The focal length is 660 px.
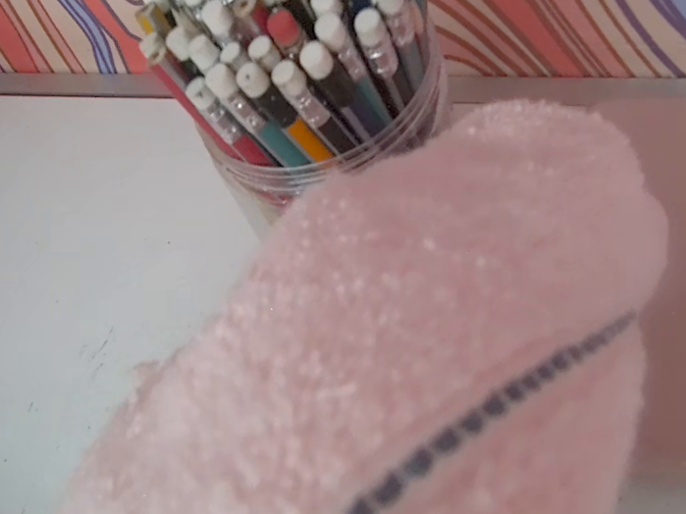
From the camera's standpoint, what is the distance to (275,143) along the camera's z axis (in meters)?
0.188

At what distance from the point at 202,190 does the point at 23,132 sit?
17.8 cm

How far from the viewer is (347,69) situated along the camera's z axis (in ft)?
0.576

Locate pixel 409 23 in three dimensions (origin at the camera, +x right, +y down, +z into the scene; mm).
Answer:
(18, -60, 180)

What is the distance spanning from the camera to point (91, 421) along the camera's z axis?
352mm

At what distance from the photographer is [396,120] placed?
19.6 cm

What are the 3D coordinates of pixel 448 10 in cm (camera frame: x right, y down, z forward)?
(6.1, -13.5, 38.6)

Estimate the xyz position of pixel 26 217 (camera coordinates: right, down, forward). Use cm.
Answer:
(-21.6, -2.6, 44.5)

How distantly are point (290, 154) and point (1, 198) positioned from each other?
13.88 inches

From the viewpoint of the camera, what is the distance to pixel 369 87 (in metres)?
0.184

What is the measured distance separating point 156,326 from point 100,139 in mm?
162

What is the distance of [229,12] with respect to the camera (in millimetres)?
173

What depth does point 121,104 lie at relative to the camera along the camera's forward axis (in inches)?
18.84

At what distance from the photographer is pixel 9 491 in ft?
1.127

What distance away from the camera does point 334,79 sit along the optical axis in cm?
17.3
